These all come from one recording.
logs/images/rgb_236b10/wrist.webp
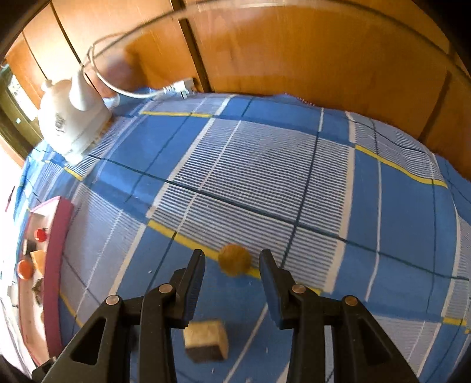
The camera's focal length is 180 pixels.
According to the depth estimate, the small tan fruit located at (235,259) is 13 cm from the camera.
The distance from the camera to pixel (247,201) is 16 cm.
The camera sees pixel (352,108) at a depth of 19 cm.
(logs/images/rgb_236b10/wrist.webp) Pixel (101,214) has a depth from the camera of 18 cm.
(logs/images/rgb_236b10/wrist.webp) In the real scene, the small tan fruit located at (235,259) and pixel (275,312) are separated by 6 cm, point to point.
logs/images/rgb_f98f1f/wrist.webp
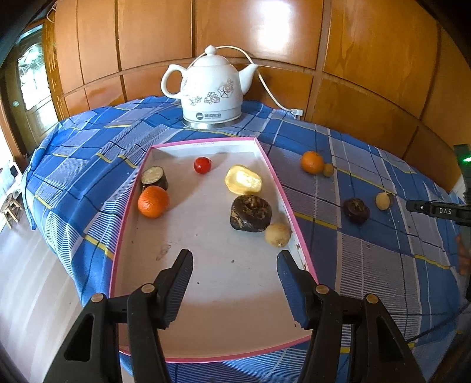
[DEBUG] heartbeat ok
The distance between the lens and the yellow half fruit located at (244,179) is 22 cm.
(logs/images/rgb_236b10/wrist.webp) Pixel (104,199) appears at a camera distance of 19 cm.
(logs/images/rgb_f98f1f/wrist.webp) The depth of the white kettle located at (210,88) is 32 cm.
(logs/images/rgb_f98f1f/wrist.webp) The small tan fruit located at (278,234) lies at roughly 18 cm from the camera.
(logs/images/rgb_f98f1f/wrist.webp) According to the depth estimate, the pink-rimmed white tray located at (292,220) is 19 cm from the camera.
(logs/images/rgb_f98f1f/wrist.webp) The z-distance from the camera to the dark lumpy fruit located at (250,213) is 20 cm.
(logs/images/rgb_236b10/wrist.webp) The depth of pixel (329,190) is 15 cm.
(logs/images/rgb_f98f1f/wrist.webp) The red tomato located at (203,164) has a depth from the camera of 26 cm.
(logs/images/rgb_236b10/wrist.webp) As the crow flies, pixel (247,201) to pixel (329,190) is 8 cm.
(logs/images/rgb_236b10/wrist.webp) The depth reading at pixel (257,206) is 15 cm.
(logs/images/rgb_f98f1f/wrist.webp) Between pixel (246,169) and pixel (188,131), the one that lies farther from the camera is pixel (188,131).
